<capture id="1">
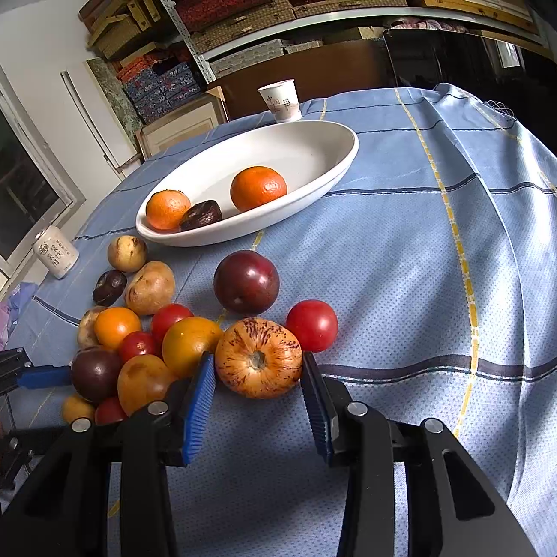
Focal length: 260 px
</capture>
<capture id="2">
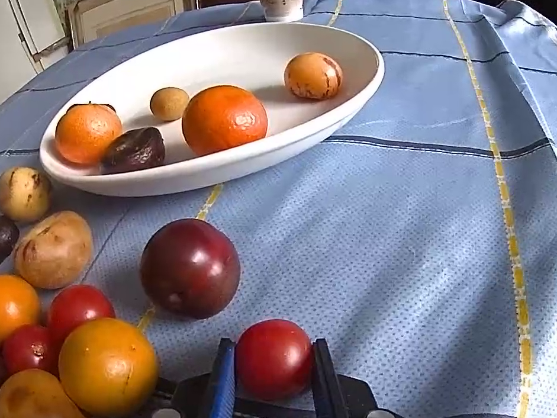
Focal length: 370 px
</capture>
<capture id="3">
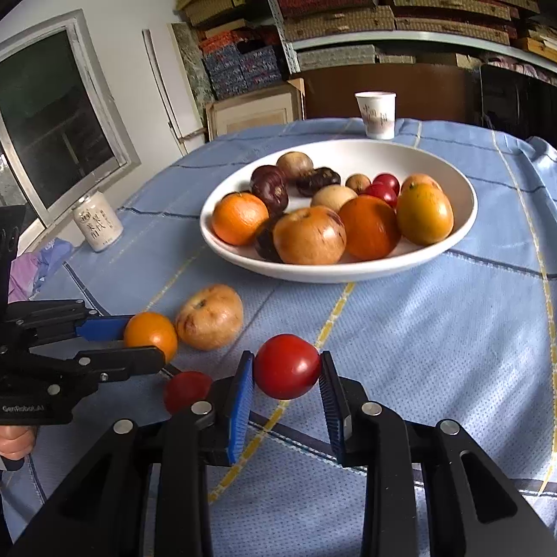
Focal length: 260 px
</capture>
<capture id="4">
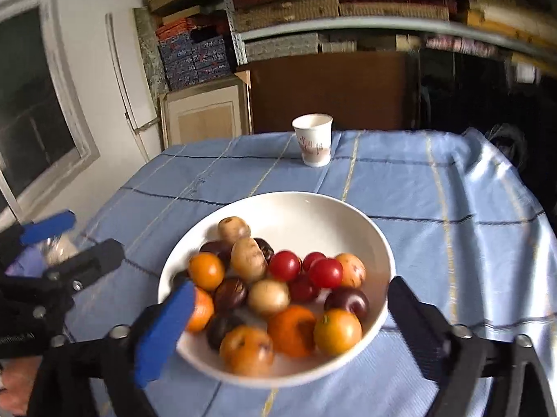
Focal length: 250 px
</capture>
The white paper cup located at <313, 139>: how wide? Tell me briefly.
About 6.2 cm across.
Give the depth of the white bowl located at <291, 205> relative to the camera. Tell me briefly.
About 34.7 cm from the camera.
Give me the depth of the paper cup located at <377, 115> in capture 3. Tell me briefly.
Estimated at 35.7 cm.
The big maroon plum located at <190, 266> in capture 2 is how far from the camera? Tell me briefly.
The depth is 13.0 cm.
